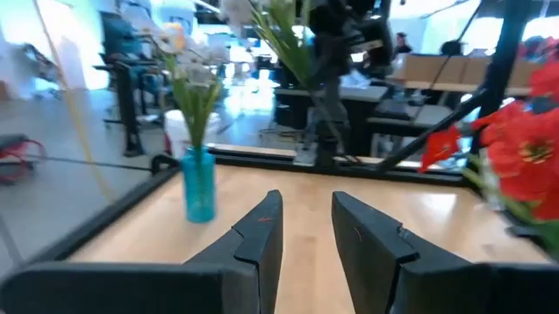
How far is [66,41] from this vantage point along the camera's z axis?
192.52 inches

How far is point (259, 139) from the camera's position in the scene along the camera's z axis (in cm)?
377.9

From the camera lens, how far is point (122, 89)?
3.38 meters

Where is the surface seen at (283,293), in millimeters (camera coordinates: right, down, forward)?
(6, 177, 366)

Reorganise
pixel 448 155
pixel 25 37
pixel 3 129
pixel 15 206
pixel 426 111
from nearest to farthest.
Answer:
pixel 448 155, pixel 426 111, pixel 15 206, pixel 3 129, pixel 25 37

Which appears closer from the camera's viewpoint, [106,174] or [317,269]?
[317,269]

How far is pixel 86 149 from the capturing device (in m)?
3.54

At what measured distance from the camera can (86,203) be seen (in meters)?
2.33

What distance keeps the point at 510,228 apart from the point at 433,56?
212.1 centimetres

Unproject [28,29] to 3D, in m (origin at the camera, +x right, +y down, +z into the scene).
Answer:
(-4.309, -2.192, 4.891)

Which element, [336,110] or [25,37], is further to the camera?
[25,37]

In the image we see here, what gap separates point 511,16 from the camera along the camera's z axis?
590 millimetres

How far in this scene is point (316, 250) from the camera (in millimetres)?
454

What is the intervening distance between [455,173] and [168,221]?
711 mm

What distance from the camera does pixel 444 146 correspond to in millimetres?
205

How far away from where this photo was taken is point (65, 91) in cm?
523.3

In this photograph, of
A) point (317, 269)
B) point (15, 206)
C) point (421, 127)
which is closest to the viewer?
point (317, 269)

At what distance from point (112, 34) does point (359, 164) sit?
195.77 inches

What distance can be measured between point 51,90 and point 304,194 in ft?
21.07

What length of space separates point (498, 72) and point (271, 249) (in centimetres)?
76.3

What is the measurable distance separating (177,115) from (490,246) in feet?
8.33

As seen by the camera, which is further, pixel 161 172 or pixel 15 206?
pixel 15 206

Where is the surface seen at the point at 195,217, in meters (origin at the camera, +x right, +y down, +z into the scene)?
(-0.152, 0.109, 0.513)
